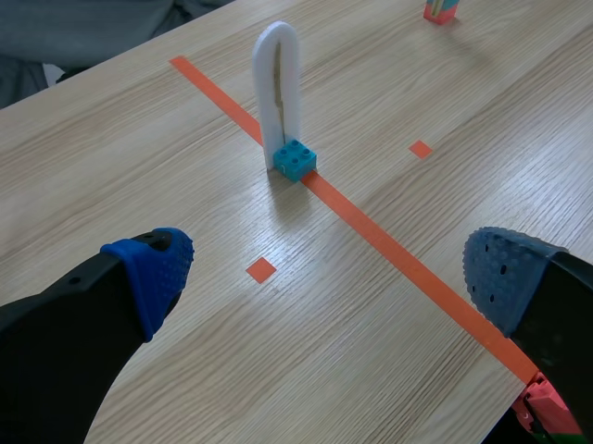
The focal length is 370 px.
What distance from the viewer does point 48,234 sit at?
35.7 cm

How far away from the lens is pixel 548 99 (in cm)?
42.6

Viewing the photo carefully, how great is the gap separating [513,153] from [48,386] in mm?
435

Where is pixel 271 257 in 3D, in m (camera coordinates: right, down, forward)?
(-0.026, 0.026, 0.333)

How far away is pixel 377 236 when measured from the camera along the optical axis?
339 millimetres

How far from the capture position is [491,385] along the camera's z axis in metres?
0.27

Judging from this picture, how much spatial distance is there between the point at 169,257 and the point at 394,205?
0.946ft

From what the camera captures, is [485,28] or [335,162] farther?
[485,28]

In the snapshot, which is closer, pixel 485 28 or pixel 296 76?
pixel 296 76

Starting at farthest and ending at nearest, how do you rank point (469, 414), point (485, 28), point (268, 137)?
point (485, 28)
point (268, 137)
point (469, 414)

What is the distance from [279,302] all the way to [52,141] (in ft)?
1.11

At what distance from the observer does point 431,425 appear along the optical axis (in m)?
0.26

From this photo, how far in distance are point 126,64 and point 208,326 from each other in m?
0.39

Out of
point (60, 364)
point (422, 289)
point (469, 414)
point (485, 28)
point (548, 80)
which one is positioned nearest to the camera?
point (60, 364)

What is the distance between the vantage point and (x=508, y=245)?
0.297 feet

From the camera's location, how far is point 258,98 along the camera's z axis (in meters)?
0.30

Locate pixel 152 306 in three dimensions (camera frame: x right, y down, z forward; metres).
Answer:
(-0.039, 0.021, 0.096)

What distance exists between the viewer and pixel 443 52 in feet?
1.58

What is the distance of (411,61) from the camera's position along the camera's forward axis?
473 millimetres

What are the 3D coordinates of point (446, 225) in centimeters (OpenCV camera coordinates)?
(13.8, -0.4, 34.3)

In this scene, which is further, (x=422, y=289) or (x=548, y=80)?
(x=548, y=80)

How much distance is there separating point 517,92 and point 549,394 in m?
0.35

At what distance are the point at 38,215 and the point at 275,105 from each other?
0.27 m
